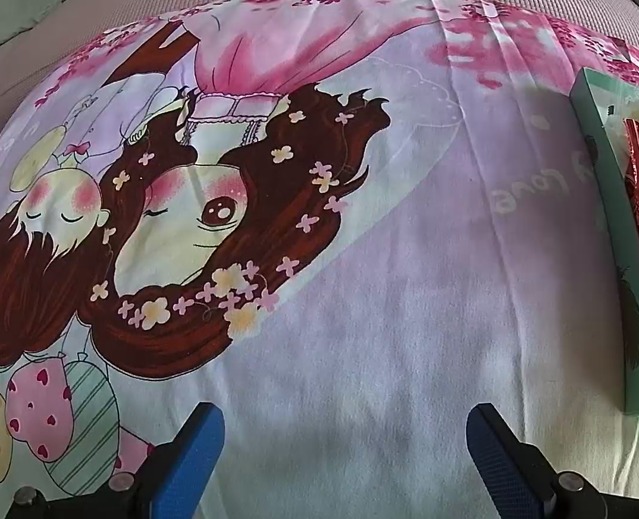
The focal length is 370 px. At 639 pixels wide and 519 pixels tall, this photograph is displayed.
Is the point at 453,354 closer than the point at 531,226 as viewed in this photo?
Yes

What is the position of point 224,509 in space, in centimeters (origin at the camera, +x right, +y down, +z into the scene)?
(-4.2, 10.2, 12.3)

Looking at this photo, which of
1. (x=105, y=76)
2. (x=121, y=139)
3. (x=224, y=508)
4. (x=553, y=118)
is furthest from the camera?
(x=105, y=76)

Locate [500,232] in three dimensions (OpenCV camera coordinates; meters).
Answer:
(0.088, -0.016, 0.164)

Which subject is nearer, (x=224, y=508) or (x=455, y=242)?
(x=224, y=508)

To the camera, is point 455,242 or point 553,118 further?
point 553,118

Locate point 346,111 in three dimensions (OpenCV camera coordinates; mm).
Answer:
(15, -91, 210)

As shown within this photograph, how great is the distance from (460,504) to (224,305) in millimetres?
135

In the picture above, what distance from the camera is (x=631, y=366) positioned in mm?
119

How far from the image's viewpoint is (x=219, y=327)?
0.523 feet

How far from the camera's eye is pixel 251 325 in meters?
0.158

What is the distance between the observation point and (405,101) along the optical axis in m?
0.210

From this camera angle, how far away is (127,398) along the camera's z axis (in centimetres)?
14.9

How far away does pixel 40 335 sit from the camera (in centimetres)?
16.8

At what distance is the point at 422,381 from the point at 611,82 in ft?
0.845

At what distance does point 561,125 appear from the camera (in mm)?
194

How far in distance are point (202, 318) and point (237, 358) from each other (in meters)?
0.026

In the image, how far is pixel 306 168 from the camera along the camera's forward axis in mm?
193

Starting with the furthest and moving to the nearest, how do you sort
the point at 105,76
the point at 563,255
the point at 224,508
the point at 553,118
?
1. the point at 105,76
2. the point at 553,118
3. the point at 563,255
4. the point at 224,508

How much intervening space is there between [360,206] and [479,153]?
0.077 meters

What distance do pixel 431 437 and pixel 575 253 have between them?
0.389 feet

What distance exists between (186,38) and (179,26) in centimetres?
4.4

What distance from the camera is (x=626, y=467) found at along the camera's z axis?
10.2cm
